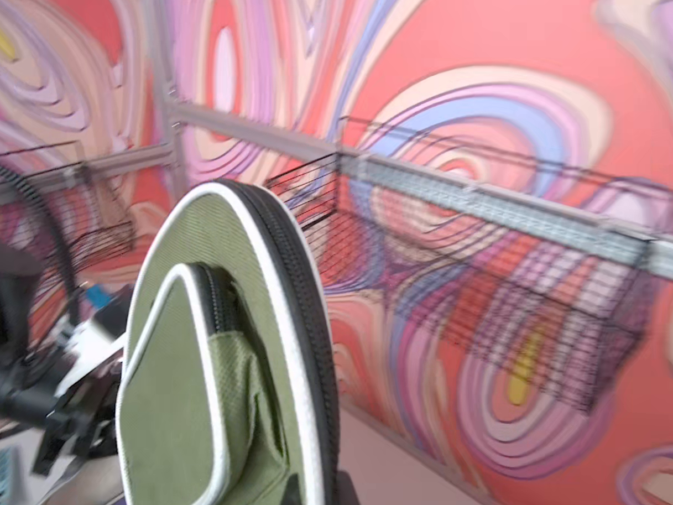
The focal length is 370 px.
Is pixel (20, 169) further back in the scene than pixel (530, 173)? (yes/no)
Answer:
yes
Is pixel (294, 179) further back in the scene than pixel (24, 296)? (yes/no)
Answer:
yes
Is pixel (607, 395) further back in the scene than pixel (557, 75)? (yes/no)
Answer:
yes
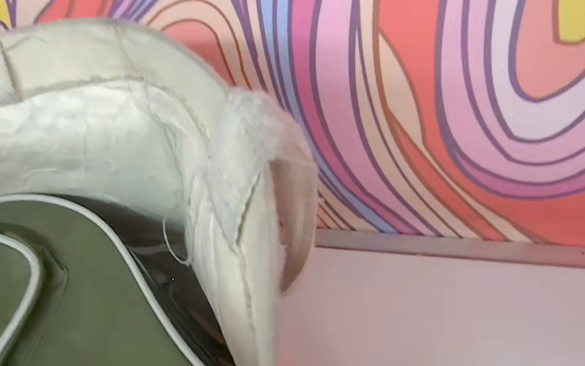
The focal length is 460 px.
Is pixel (55, 361) further back in the scene than pixel (344, 83)? (yes/no)
Answer:
no
Is pixel (411, 175) further back in the scene than pixel (373, 39)? (yes/no)
Answer:
yes
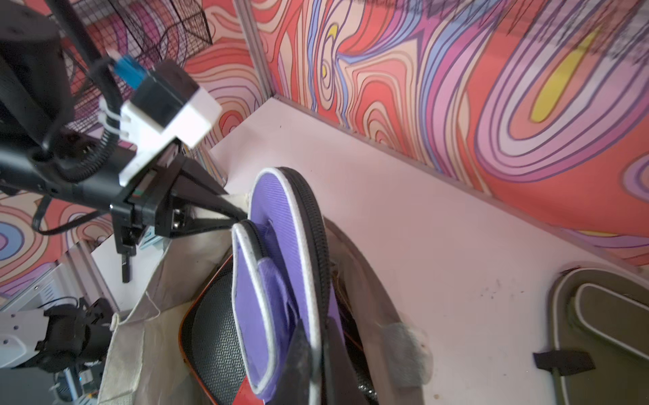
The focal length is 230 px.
Is pixel (544, 217) further back in the scene than pixel (332, 124)? (yes/no)
Answer:
no
Is pixel (177, 264) further back in the scene than pixel (508, 325)? (yes/no)
Answer:
no
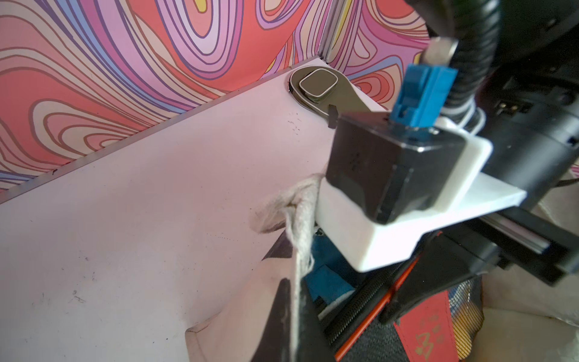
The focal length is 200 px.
Is pixel (282, 130) further back in the scene than pixel (52, 255)? (yes/no)
Answer:
yes
Is pixel (422, 149) further back in the scene than pixel (160, 312)? (yes/no)
Answer:
no
